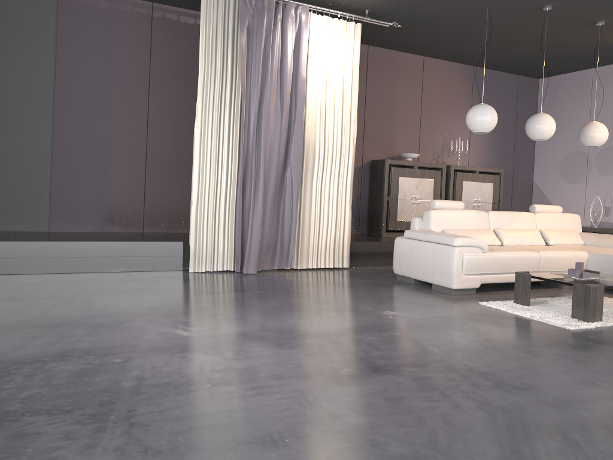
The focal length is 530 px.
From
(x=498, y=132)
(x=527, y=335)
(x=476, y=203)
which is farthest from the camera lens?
(x=498, y=132)

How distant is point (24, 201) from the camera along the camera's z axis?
5.72 meters

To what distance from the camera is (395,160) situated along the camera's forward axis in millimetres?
7357

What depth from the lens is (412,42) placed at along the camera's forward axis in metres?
7.30

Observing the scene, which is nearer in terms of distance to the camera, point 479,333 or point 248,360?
point 248,360

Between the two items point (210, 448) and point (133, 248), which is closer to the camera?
point (210, 448)

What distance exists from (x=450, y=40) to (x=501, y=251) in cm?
338

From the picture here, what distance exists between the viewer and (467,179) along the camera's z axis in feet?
26.1

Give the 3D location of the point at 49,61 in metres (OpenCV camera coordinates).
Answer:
(-2.79, -1.55, 5.77)

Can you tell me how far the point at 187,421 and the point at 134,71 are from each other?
5038mm

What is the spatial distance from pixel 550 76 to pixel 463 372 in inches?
301

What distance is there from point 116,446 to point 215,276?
3471 mm

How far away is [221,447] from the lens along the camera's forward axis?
1785 mm

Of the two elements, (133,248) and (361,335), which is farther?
(133,248)

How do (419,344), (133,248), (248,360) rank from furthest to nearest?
(133,248), (419,344), (248,360)

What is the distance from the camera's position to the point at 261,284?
4914 mm

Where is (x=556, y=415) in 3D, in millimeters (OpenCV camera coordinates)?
(1032, 876, 2189)

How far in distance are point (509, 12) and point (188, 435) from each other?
574cm

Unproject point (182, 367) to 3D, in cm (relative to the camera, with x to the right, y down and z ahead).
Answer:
(-60, 79, 256)

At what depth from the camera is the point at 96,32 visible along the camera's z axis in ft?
19.5

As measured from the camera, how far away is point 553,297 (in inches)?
195

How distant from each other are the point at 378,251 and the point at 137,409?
4.76 meters

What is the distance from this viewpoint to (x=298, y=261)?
5.89 meters
